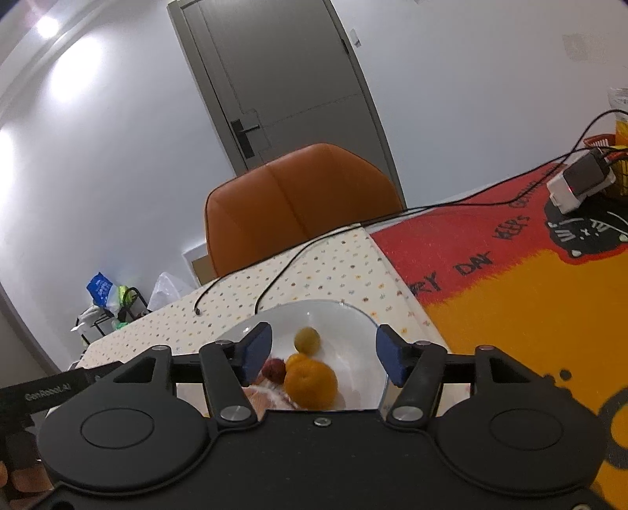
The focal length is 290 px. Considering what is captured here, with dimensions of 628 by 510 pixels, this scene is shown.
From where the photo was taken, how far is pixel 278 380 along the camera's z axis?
0.248m

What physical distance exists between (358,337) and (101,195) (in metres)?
1.924

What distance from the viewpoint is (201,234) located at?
165.1cm

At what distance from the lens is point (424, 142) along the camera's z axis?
1157 mm

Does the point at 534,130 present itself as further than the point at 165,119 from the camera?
No

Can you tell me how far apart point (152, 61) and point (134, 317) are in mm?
1575

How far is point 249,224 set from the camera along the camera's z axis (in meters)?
0.625

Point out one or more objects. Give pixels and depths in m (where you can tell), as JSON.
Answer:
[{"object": "wall", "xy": [74, 79]}, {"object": "door", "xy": [283, 90], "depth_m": 1.403}, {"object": "small yellow-green fruit", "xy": [307, 339], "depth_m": 0.270}]

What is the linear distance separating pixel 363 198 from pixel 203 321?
0.458 meters

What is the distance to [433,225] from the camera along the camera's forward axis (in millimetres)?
424

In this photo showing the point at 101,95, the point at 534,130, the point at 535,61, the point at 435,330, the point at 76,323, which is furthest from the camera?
the point at 76,323

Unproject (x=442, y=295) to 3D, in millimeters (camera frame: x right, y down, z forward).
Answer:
(125, 38, 290)

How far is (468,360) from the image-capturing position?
0.085 meters

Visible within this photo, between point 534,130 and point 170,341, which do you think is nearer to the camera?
point 170,341

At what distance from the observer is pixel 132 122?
4.321 feet

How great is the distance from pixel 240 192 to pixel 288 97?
107.1 cm

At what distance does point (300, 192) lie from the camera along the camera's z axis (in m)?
0.692

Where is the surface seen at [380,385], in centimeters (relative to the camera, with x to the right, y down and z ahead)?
(3.8, 8.1, 17.6)
